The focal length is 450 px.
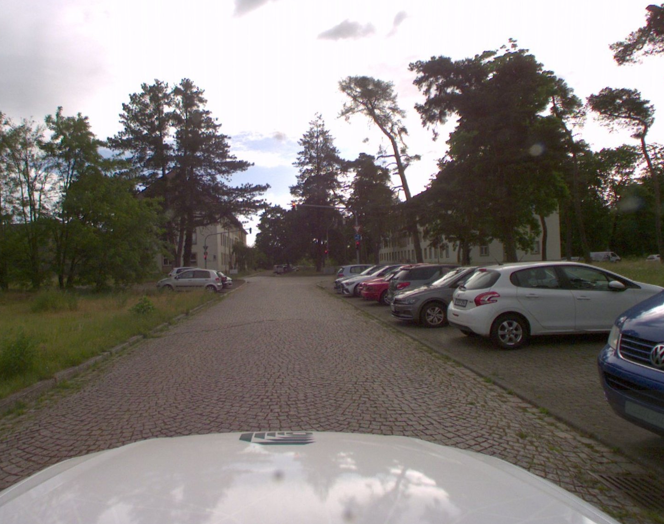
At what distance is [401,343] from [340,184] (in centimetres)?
6432

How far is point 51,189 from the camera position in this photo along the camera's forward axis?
2362 cm

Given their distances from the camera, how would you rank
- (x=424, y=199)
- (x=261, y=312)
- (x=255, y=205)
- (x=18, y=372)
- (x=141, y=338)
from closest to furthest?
(x=18, y=372) < (x=141, y=338) < (x=261, y=312) < (x=424, y=199) < (x=255, y=205)

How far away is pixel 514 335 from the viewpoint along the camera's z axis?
8.51m

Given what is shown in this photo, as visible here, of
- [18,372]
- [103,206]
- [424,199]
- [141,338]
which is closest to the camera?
[18,372]

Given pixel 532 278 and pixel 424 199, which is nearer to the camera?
pixel 532 278

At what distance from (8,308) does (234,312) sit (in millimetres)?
9549

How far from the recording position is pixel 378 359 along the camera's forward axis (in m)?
7.23

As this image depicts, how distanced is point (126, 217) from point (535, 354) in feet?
68.5

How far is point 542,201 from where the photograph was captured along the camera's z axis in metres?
37.3

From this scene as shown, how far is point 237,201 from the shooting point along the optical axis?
146 ft

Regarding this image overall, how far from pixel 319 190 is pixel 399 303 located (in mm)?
56815

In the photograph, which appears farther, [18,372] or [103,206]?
[103,206]

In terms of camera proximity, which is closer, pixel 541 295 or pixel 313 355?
pixel 313 355

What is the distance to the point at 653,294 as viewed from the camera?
445 cm

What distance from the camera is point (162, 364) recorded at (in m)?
6.93

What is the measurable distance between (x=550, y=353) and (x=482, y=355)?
40.7 inches

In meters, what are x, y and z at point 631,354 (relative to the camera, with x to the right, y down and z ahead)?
(2.33, 0.72, 3.94)

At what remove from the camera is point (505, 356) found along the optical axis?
7.76 metres

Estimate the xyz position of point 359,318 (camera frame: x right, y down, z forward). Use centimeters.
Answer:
(68, 162, 1334)

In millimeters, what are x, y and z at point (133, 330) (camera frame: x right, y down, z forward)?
(-4655, 1572, 9892)

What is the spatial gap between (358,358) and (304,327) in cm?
376

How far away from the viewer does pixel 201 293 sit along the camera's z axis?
22.3 meters
